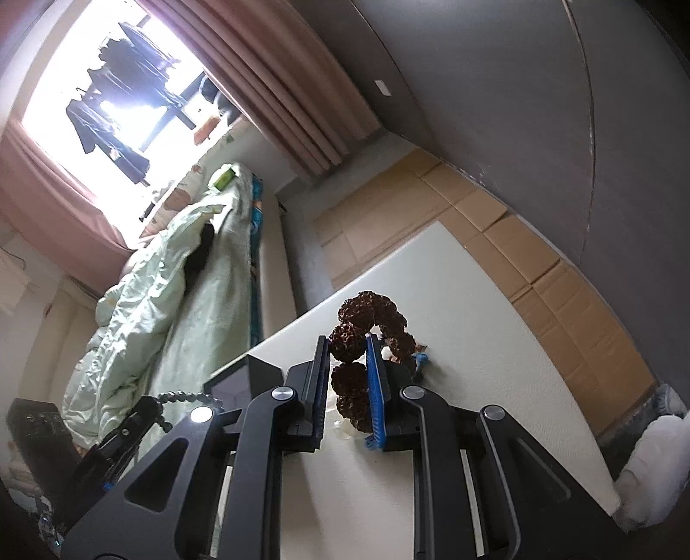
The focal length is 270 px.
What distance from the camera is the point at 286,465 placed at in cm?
24.6

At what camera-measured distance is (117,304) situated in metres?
0.976

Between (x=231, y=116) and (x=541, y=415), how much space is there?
1.845 metres

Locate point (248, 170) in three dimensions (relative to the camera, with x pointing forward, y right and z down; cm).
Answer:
(142.5, -57.7, -65.8)

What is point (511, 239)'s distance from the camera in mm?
698

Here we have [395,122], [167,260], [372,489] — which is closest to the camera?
[372,489]

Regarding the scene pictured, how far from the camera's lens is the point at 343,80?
120.4 centimetres

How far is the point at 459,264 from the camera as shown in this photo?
10.32 inches

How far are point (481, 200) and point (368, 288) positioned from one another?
2.479ft

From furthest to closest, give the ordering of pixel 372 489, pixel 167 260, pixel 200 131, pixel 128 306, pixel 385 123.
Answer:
pixel 200 131
pixel 385 123
pixel 128 306
pixel 167 260
pixel 372 489

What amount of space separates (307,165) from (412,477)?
1607 mm

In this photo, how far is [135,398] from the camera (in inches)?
24.14

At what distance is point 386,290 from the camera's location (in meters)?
0.303

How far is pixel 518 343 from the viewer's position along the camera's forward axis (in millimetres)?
186

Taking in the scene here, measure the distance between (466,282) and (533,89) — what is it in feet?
1.443

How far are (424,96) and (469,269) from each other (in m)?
0.829

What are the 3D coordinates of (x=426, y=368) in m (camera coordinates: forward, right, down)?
(0.228, 0.076, 0.082)

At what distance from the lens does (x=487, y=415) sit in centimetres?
6.7

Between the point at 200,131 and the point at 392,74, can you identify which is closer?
the point at 392,74

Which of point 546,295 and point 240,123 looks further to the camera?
point 240,123

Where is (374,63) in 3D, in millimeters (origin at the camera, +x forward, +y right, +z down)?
(849, 125, -919)

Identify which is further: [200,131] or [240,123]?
[200,131]

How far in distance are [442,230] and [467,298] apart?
96 mm
